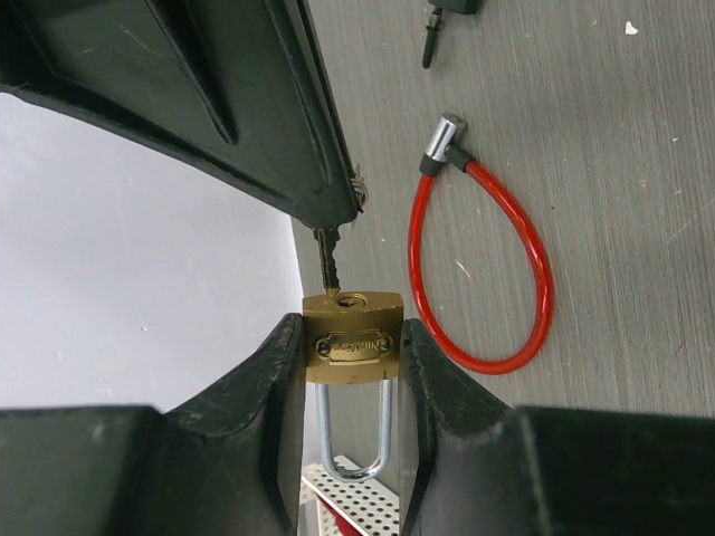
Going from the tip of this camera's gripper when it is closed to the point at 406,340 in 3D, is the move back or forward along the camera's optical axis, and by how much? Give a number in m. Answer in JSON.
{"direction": "back", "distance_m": 0.028}

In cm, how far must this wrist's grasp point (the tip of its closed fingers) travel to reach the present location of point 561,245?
30.3

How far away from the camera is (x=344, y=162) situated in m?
0.13

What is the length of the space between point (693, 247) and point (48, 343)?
25.95 inches

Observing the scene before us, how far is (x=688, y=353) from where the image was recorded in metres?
0.34

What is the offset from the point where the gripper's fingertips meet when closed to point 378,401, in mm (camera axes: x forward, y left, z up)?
(488, -31, -157)

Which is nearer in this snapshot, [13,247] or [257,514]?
[257,514]

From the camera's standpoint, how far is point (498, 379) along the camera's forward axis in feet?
1.55

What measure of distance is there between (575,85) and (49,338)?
2.038ft

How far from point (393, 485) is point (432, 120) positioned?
46.2cm

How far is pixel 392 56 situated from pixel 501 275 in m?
0.26

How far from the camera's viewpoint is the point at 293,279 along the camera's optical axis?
2.509 ft

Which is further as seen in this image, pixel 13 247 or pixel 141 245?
pixel 141 245

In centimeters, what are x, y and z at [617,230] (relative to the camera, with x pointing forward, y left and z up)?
(36.0, -19.4, 2.8)

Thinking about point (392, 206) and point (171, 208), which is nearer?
point (392, 206)

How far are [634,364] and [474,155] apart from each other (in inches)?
8.78

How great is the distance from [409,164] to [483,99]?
0.368 ft

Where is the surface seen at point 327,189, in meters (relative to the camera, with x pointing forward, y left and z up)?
(0.123, 0.008, 0.020)

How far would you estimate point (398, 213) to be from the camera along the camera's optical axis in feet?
1.80

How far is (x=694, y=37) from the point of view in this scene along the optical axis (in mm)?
304

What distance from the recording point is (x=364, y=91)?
561mm

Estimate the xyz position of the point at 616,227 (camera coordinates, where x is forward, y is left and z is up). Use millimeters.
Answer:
(361, -194, 31)

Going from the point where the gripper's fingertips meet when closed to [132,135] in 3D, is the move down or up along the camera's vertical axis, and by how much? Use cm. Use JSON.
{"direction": "up", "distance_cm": 4.9}

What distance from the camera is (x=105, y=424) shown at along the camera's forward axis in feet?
0.11

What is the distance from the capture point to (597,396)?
1.293 ft

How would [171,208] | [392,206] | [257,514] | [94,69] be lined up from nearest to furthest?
[257,514]
[94,69]
[392,206]
[171,208]

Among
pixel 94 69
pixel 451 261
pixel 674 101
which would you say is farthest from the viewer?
pixel 451 261
